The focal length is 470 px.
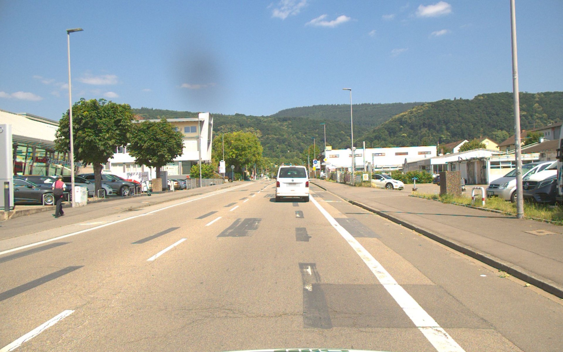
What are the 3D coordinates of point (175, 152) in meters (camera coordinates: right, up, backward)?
(-10.68, 1.85, -45.54)

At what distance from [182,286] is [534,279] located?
196 inches

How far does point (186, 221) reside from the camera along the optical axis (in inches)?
647

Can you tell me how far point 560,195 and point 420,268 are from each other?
8.38 meters

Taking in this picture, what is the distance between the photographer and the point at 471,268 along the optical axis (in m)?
7.73

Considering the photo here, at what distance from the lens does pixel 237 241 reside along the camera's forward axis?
11.0m

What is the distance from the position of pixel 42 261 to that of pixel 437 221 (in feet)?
33.5

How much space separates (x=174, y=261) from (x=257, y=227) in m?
5.36

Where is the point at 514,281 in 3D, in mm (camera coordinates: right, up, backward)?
(3290, -1489, -6823)

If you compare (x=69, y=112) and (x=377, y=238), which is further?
(x=69, y=112)

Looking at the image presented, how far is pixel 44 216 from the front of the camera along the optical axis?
71.1 feet

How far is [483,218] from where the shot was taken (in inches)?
535

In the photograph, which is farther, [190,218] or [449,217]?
[190,218]

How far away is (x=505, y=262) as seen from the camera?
7.67m

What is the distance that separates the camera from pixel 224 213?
19304 mm

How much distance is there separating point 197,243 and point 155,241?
1217 millimetres

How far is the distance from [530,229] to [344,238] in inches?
167

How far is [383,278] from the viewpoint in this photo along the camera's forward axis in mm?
7085

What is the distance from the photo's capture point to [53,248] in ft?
36.9

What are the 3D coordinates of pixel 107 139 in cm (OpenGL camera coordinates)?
(-1112, 200, -2945)

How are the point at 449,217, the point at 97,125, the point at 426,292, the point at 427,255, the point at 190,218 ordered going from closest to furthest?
the point at 426,292 < the point at 427,255 < the point at 449,217 < the point at 190,218 < the point at 97,125

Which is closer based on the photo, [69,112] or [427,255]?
[427,255]

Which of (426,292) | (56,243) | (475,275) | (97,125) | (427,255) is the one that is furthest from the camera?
(97,125)
